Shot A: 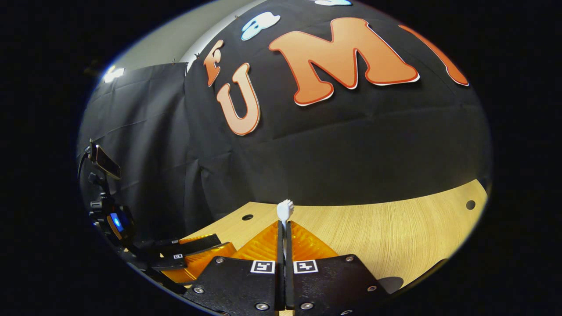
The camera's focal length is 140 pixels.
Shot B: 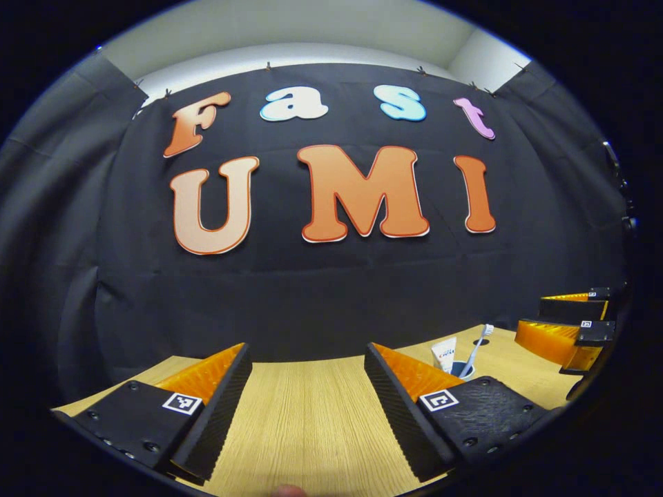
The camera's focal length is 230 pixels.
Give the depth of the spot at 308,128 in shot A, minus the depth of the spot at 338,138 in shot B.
-204 millimetres
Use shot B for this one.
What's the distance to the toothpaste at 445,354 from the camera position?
291 millimetres
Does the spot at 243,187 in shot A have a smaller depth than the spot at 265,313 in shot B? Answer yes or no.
no
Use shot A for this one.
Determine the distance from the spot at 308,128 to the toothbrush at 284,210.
295 millimetres
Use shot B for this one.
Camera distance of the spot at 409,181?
586 millimetres
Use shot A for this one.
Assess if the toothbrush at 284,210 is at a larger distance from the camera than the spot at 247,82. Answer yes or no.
no
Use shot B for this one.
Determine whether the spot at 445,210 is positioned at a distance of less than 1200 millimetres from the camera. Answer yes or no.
yes
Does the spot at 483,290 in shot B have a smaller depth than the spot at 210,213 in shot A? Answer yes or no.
yes
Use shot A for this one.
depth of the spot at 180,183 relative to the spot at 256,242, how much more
557 millimetres
